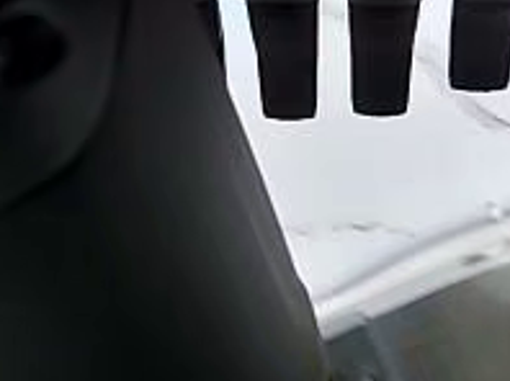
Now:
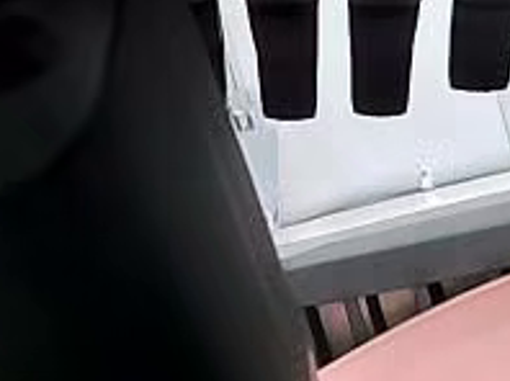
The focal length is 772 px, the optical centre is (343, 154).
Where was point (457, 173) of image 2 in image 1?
hidden
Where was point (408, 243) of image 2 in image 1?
out of view
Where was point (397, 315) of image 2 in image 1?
out of view
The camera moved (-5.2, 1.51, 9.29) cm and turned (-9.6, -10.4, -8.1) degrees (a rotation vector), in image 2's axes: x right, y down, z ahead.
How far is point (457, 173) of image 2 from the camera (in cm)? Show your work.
Same point in image 1: hidden, so can't triangulate
Depth ~ 43.7 cm
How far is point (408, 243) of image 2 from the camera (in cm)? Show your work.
Same point in image 1: out of view, so can't triangulate
Depth ~ 28.7 cm
